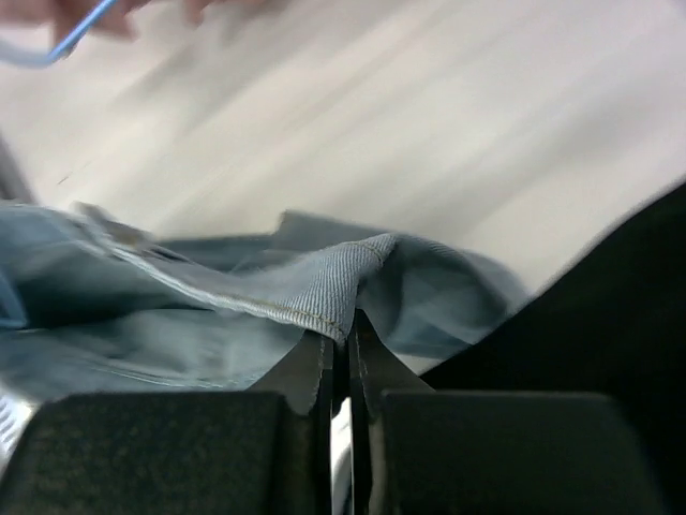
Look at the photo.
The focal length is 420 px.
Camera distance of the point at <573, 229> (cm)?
41.6 centimeters.
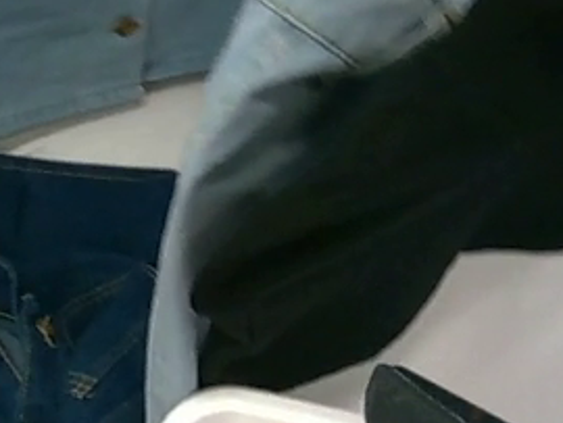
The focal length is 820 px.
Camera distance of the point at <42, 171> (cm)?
66.2 centimeters.
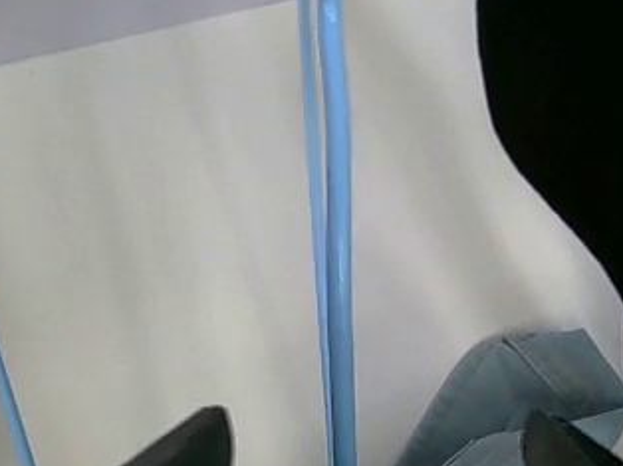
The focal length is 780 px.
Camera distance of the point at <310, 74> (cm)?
61.7 centimeters.
